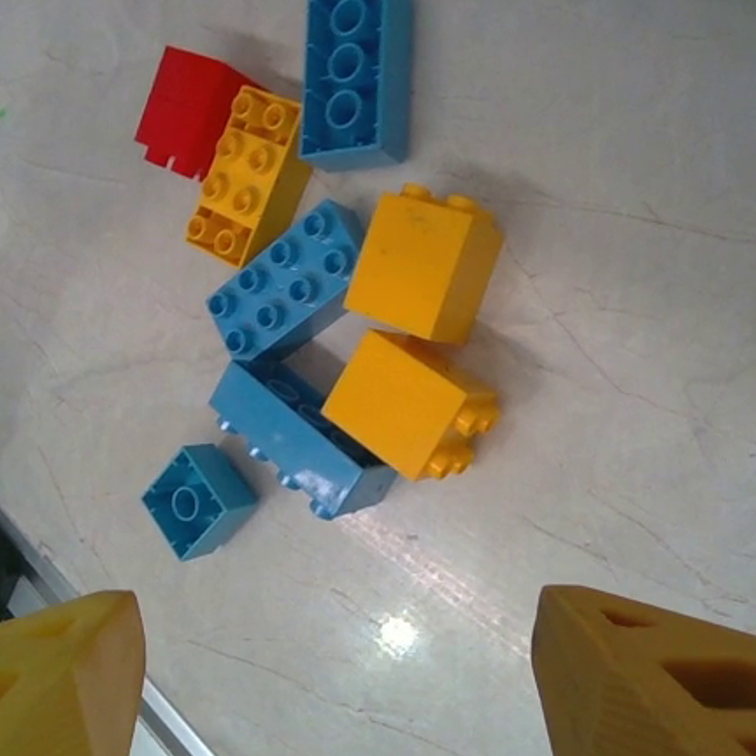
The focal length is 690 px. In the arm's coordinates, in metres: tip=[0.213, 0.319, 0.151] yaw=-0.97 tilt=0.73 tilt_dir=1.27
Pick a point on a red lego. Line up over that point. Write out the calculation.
Red lego: at (195, 88)
Going straight down, the gripper lands at: (554, 515)
Offset right in the picture ≈ -0.116 m
Offset up in the picture ≈ 0.153 m
Picture right, in the arm's axes = (cos(yaw), sin(yaw)) = (cos(-0.97), sin(-0.97)) = (0.565, -0.825)
Picture up, in the arm's axes = (-sin(yaw), cos(yaw)) = (0.825, 0.565)
Move = offset right × picture right + offset up × picture up = -0.116 × (0.565, -0.825) + 0.153 × (0.825, 0.565) = (0.061, 0.182) m
Target = tip + move = (0.213, 0.319) + (0.061, 0.182) = (0.274, 0.501) m
Distance to move = √(0.061² + 0.182²) = 0.192 m
Lined up to begin with (within 0.02 m)? 0.192 ≥ 0.02, so no
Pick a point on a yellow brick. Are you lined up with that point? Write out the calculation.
Yellow brick: at (421, 278)
Going straight down, the gripper lands at: (554, 515)
Offset right in the picture ≈ -0.028 m
Offset up in the picture ≈ 0.072 m
Picture right, in the arm's axes = (cos(yaw), sin(yaw)) = (cos(-0.97), sin(-0.97)) = (0.565, -0.825)
Picture up, in the arm's axes = (-sin(yaw), cos(yaw)) = (0.825, 0.565)
Move = offset right × picture right + offset up × picture up = -0.028 × (0.565, -0.825) + 0.072 × (0.825, 0.565) = (0.044, 0.064) m
Target = tip + move = (0.213, 0.319) + (0.044, 0.064) = (0.257, 0.383) m
Distance to move = √(0.044² + 0.064²) = 0.078 m
Lined up (within 0.02 m)? 0.078 ≥ 0.02, so no
